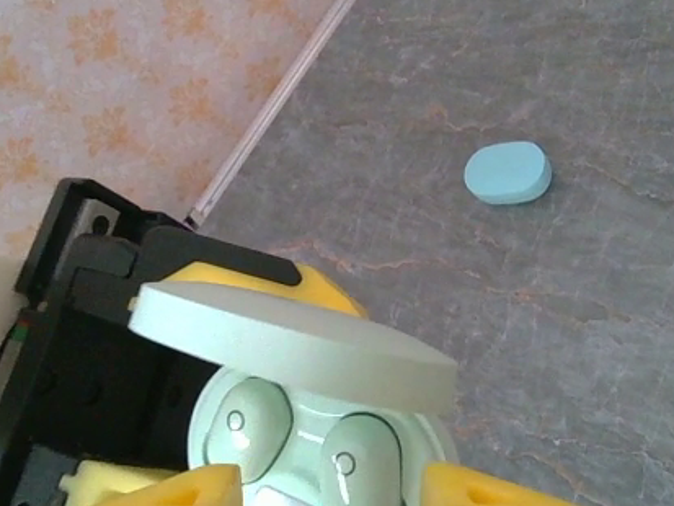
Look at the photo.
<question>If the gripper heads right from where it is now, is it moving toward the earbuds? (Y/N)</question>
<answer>N</answer>
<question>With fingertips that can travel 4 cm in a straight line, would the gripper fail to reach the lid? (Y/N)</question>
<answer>N</answer>
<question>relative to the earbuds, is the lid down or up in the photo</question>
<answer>up</answer>
